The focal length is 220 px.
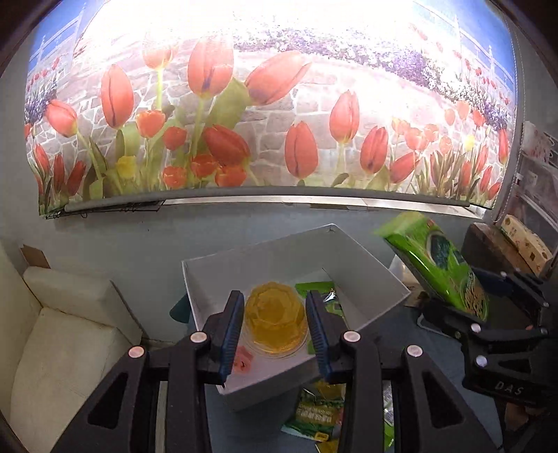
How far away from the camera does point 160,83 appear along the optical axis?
254mm

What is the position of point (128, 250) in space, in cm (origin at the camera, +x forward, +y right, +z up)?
(49.1, -40.3, -2.6)

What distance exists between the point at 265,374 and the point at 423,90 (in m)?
0.592

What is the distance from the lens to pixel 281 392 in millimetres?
245

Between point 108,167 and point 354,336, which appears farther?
point 108,167

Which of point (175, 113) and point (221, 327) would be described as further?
point (175, 113)

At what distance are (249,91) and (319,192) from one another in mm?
223

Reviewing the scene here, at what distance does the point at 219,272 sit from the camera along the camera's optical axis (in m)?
0.343

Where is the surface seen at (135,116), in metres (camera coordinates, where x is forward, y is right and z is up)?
(0.278, -0.255, 0.226)

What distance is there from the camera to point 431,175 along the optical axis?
0.385 meters

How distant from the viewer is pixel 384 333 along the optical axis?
337mm

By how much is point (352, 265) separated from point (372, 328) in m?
0.145

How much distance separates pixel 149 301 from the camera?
0.617m

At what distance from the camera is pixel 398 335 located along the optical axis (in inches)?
13.02

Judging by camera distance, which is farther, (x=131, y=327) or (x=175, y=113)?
(x=131, y=327)

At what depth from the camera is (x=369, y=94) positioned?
0.290 meters

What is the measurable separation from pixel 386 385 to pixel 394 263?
0.268 metres
